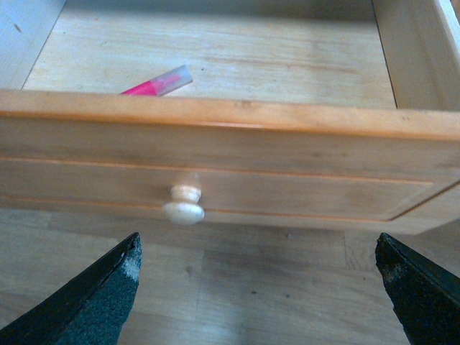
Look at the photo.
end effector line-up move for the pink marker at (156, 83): left: 3 inches / up: 1 inch
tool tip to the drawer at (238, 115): 2 inches
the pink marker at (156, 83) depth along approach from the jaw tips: 7 inches
